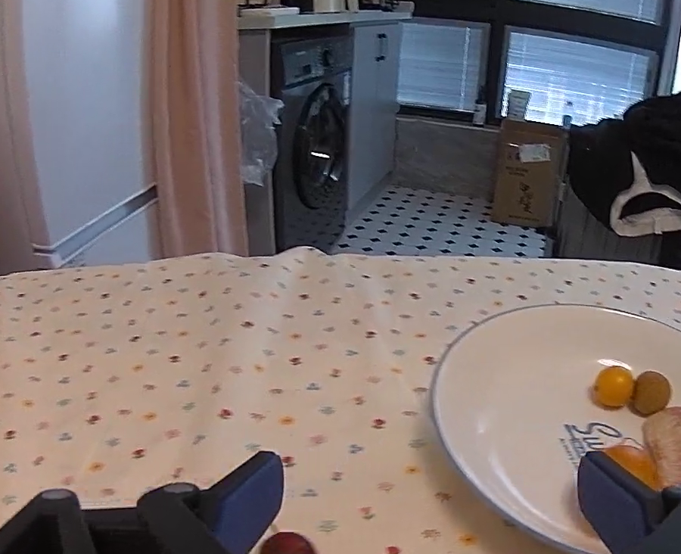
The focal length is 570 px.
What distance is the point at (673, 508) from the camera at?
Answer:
84 mm
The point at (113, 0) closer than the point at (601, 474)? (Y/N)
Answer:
N
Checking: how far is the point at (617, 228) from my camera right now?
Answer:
1073 mm
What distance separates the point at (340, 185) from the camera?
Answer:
2127 mm
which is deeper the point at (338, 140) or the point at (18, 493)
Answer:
the point at (338, 140)
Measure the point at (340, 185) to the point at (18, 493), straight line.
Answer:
1937 mm
